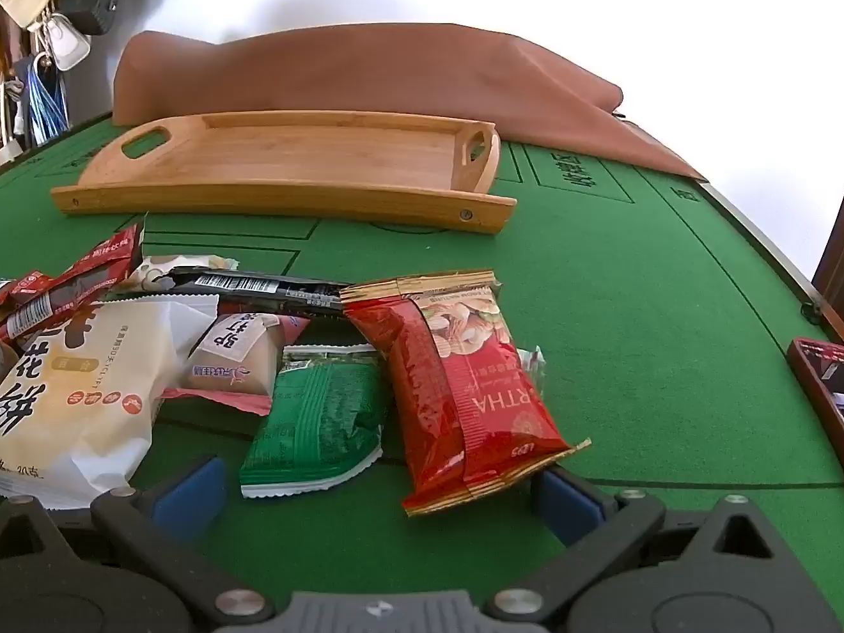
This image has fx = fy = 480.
If something is placed just left of the green packet at (321, 432) in the picture, is it on the side of the green packet at (321, 432) that faces the red packet at (477, 426)? -> No.
Which way should the wrist shift in the image, right or left, to go from hovering above the green packet at (321, 432) to hovering above the red packet at (477, 426)? -> Right.
